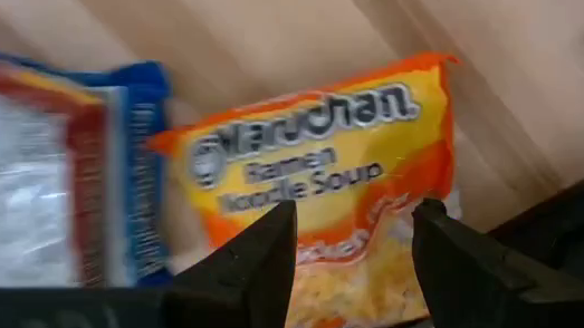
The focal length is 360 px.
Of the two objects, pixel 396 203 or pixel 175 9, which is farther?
pixel 175 9

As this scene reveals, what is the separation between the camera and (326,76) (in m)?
0.164

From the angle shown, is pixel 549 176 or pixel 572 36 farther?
pixel 549 176

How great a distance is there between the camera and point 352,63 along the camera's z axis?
0.159m

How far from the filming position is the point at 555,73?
0.454 ft

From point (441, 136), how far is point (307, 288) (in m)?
0.082

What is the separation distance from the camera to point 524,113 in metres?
0.149

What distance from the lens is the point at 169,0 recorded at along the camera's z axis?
0.545 ft

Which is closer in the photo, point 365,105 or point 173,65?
point 365,105

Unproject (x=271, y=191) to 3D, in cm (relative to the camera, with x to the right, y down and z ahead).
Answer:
(-0.8, 1.1, 14.5)

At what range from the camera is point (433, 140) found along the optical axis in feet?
0.426

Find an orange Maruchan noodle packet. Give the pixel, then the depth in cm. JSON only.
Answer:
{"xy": [327, 185], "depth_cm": 13.9}

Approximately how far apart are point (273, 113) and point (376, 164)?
0.144ft

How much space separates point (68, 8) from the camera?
18.0 cm

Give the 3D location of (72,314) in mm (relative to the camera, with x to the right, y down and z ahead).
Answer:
(-22, 15, 38)

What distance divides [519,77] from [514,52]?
0.011m

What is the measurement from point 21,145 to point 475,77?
0.606ft

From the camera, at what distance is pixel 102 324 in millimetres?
38
